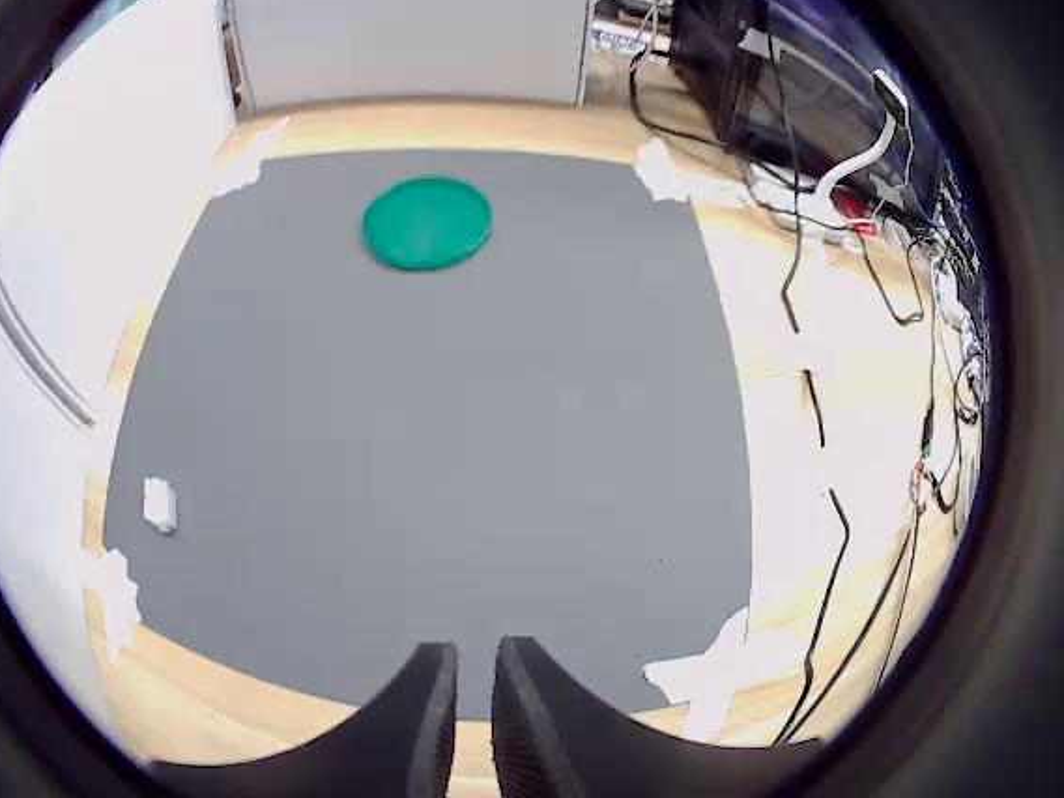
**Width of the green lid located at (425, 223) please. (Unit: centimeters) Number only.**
8.7

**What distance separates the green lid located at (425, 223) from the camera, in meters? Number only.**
0.341

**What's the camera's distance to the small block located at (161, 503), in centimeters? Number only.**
22.7

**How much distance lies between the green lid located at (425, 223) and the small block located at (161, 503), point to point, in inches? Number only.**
9.7

